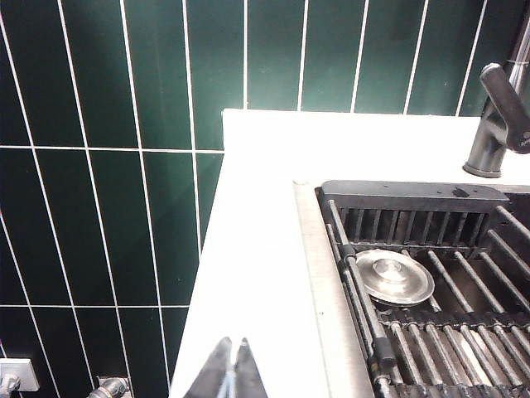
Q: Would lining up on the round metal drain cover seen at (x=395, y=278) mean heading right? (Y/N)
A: Y
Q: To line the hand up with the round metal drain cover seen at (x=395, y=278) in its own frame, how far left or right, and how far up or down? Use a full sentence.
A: To line the gripper up with the round metal drain cover seen at (x=395, y=278) in its own frame, it should move 131 millimeters right and 172 millimeters down.
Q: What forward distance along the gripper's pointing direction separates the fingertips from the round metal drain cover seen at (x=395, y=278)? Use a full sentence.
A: The forward offset of the round metal drain cover seen at (x=395, y=278) from the gripper's fingertips along the gripper's axis is 229 millimeters.
